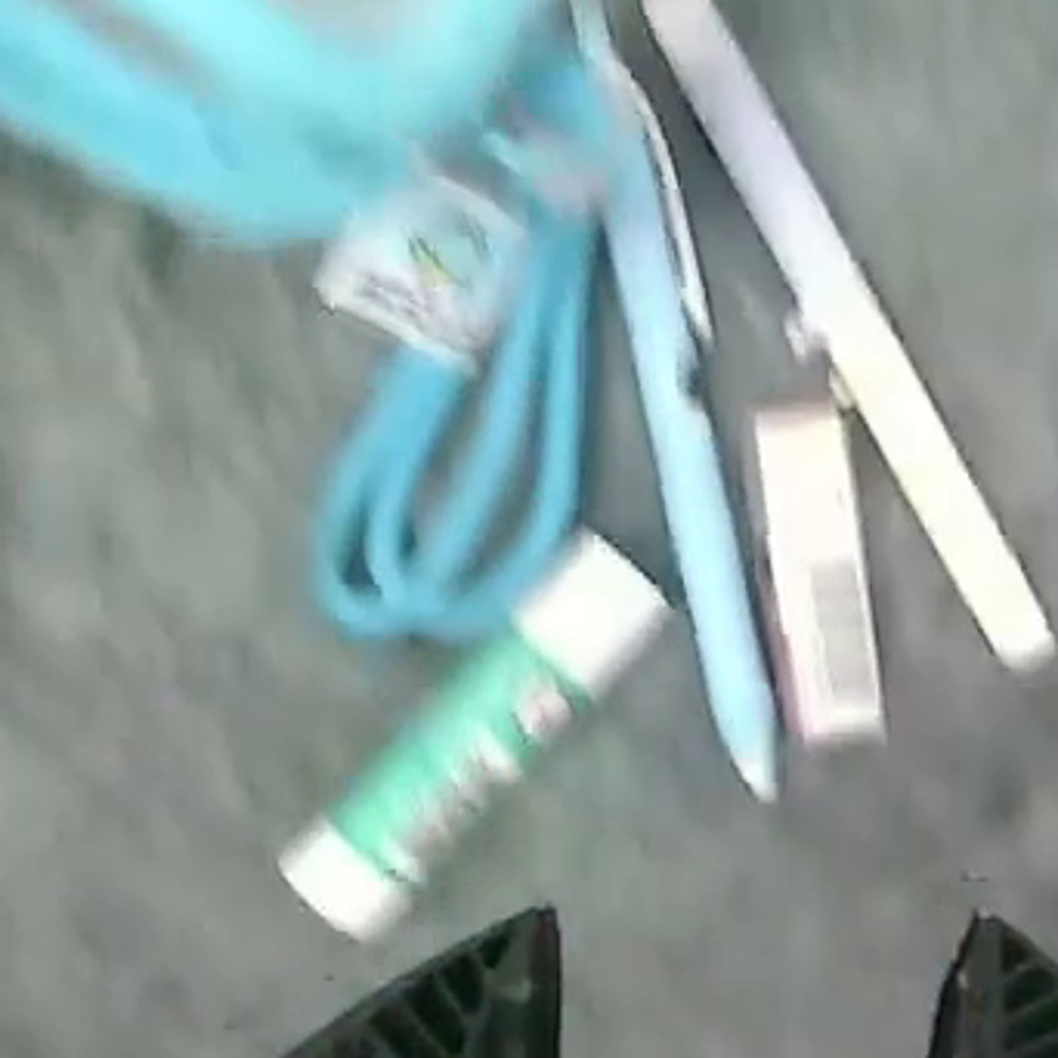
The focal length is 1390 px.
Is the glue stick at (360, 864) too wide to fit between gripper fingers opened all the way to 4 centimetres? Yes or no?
no

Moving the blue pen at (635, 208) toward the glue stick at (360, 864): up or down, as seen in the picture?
down

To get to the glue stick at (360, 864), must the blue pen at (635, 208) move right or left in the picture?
left

